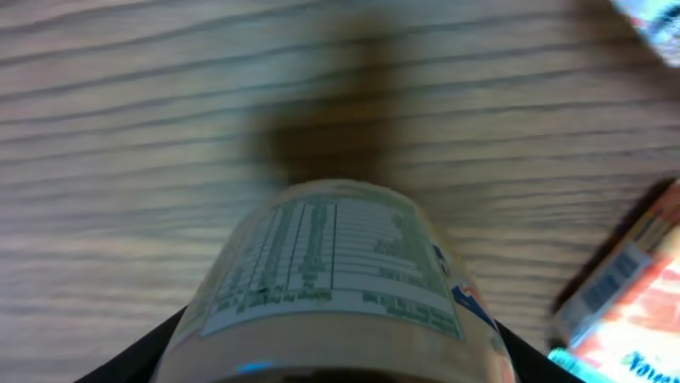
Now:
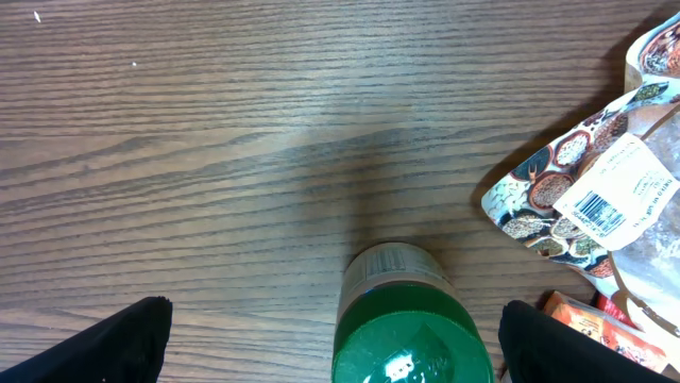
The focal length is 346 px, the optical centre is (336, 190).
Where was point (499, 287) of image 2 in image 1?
[582, 176]
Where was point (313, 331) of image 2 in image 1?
hidden
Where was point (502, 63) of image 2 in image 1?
out of view
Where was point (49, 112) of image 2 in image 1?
out of view
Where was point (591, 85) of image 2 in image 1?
out of view
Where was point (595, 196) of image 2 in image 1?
out of view
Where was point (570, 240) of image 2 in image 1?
out of view
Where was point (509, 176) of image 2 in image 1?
out of view
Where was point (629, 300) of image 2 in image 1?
out of view
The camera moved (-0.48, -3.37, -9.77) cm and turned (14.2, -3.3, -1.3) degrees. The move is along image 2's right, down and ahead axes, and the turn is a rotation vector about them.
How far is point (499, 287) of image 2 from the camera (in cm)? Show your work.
Same point in image 1: (582, 176)
Lens distortion: small
Without the rotation = (582, 176) rotated by (-14.2, 3.3, 1.3) degrees = (619, 270)
Shift in x = 619 − 499 = 120 px
Pixels from centre = 619 − 336 = 283 px
Depth = (focal length × move right − pixels from centre × move ahead) ÷ shift = (346 × (-0.48) − 283 × (-9.77)) ÷ 120 = (-166.08 − (-2764.91)) ÷ 120 = 2598.83 ÷ 120 = 21.7 cm
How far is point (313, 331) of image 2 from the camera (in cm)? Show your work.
Same point in image 1: hidden, so can't triangulate
Estimated depth ≈ 23.1 cm
